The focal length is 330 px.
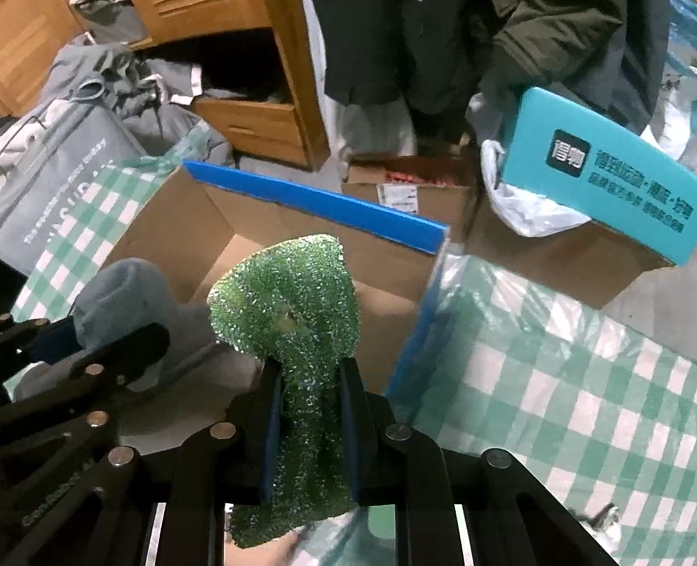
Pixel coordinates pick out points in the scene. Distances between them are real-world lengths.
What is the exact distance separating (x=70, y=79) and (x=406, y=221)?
870 millimetres

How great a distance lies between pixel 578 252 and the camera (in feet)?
1.442

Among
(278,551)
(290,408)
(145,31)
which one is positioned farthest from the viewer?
(145,31)

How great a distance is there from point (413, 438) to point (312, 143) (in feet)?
2.625

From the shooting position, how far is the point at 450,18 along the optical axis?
0.313 metres

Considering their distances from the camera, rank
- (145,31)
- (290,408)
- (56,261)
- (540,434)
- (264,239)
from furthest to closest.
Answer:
(145,31) > (56,261) > (264,239) > (540,434) > (290,408)

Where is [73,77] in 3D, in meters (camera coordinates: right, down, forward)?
(-0.632, -0.502, 0.475)

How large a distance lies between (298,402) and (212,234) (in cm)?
25.1

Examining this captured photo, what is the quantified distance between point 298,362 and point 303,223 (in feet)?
0.483

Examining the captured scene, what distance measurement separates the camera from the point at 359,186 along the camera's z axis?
0.627 m

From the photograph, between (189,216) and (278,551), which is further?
(189,216)

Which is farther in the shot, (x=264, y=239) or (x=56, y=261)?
(x=56, y=261)

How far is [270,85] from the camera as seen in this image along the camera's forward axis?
822 mm

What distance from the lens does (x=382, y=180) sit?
700mm

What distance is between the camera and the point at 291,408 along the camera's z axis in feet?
0.353

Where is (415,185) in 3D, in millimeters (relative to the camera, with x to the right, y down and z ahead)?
(129, -183, 606)

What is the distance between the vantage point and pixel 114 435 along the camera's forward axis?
0.072m

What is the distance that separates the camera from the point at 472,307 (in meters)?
0.260

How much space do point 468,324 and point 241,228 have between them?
0.227 m

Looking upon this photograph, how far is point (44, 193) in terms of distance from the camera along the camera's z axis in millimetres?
363

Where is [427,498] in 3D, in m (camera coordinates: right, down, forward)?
(0.017, 0.042, 0.054)

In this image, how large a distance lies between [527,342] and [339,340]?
0.201 meters

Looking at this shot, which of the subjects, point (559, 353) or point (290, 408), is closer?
point (290, 408)
